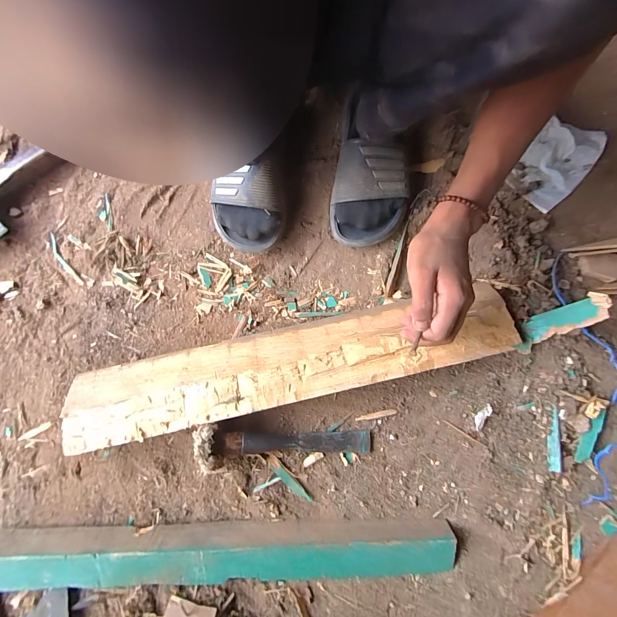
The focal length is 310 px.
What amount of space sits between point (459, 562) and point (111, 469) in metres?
0.441

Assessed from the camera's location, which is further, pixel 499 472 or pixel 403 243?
pixel 403 243

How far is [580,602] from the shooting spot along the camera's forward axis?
13.30 inches

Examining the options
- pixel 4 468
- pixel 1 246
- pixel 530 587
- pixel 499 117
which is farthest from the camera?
pixel 1 246

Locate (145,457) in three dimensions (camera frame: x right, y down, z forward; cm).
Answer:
(-21.0, 19.1, 40.4)

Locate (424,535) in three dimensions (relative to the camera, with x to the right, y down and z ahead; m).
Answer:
(0.137, 0.268, 0.372)

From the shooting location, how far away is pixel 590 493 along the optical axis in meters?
0.379

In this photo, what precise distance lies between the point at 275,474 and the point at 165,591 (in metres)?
0.177

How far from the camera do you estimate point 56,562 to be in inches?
13.76

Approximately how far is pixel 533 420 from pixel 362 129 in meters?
0.422

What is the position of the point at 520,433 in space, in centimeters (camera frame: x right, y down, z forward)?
(27.2, 16.0, 40.3)

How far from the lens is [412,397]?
0.418 m

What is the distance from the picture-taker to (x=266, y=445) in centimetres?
38.0

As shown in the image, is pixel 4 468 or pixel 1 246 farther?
pixel 1 246

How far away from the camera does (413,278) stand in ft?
0.983

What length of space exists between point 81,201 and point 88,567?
0.487m

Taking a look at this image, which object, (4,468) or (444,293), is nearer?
(444,293)

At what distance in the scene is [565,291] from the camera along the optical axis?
0.444 m

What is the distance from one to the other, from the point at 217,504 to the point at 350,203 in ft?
1.412

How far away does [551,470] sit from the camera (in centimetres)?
38.2

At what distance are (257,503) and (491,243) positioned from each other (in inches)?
18.84

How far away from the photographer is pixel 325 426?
410mm

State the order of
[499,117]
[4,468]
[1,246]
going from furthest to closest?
[1,246] → [4,468] → [499,117]
